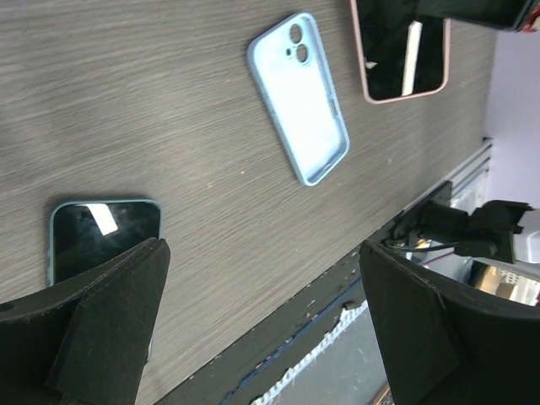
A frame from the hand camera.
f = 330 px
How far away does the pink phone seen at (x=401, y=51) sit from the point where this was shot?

32.8 cm

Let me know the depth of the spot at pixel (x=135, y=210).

23.0 cm

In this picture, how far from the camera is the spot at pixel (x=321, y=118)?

33.9 cm

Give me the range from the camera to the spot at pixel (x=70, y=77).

19.3 cm

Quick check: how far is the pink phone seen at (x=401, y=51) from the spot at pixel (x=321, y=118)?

10.3 cm

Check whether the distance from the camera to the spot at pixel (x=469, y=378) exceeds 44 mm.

yes

